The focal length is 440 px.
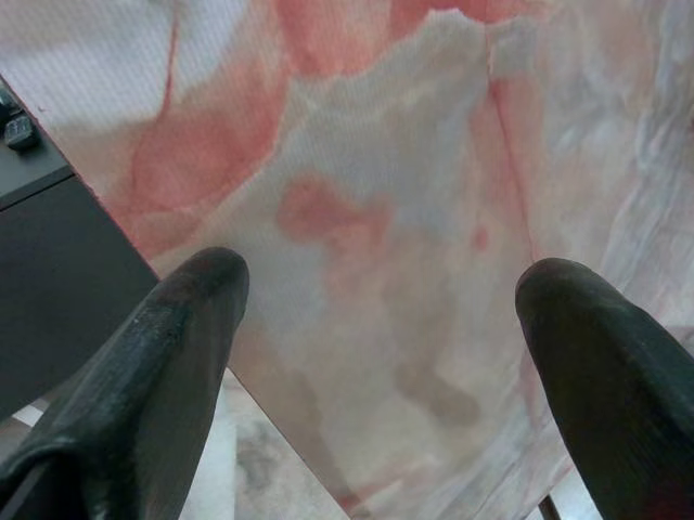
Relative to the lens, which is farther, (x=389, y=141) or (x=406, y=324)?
(x=406, y=324)

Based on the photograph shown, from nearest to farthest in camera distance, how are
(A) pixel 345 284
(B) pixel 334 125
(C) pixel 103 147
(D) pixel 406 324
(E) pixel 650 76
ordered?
(C) pixel 103 147, (B) pixel 334 125, (A) pixel 345 284, (D) pixel 406 324, (E) pixel 650 76

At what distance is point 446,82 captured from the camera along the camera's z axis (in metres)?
0.138

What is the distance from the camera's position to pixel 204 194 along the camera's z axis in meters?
0.108

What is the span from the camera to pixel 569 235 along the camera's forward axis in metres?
0.230

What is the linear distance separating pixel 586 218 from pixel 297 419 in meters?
0.180

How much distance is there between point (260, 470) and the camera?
2.693 ft

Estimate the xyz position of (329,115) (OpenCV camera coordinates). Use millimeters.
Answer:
(-6, -40, 119)

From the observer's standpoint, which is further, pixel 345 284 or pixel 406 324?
pixel 406 324

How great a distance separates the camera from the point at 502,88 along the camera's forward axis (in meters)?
0.154

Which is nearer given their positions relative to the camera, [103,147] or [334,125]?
[103,147]

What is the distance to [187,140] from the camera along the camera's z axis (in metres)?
0.100

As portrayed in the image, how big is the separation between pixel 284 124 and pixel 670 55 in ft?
0.684

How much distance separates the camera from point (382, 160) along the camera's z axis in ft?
0.446

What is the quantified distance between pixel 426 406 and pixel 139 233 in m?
0.167

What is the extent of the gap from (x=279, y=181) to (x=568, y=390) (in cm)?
8.4

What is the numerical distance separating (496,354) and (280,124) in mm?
182

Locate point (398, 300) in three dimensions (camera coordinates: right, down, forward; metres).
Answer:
(0.018, 0.015, 0.170)

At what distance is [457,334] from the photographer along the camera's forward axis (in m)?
0.207

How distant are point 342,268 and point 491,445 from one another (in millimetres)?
220

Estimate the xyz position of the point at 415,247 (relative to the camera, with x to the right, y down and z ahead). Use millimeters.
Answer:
(24, -5, 163)

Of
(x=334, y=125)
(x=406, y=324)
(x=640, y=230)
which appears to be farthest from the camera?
(x=640, y=230)

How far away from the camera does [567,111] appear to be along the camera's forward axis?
0.183 metres
